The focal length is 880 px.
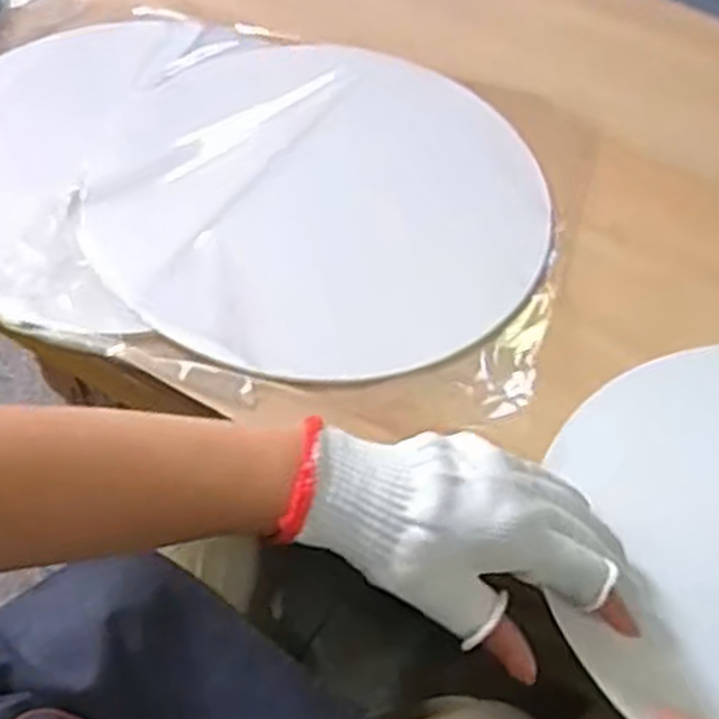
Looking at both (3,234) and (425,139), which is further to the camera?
(425,139)

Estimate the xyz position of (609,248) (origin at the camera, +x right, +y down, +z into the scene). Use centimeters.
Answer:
(16.1, -6.9, 59.5)

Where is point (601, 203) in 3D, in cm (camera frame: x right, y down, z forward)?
(16.0, -10.0, 61.7)

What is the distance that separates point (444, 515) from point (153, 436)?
0.133 meters

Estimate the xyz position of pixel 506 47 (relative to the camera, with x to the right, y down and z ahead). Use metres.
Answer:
(0.108, -0.228, 0.706)

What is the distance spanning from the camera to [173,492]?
38.8 cm

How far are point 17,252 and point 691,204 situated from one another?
0.441 metres

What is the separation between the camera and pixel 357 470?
0.384 meters

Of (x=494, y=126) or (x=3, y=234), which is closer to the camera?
(x=3, y=234)

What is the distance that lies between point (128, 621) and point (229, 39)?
0.435 meters

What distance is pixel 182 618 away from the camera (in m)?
0.579

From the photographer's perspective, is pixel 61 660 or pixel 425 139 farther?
pixel 425 139

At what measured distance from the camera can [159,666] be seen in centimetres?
56.2

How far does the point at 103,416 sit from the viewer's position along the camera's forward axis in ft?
1.246

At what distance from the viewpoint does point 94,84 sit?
2.109 ft

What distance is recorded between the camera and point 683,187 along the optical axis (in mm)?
632

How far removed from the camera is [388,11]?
758mm

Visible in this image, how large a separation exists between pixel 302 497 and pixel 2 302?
0.256 meters

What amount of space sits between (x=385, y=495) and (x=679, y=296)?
0.289 m

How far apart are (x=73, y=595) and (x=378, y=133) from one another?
1.247ft

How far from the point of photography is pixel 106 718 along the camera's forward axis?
541 millimetres
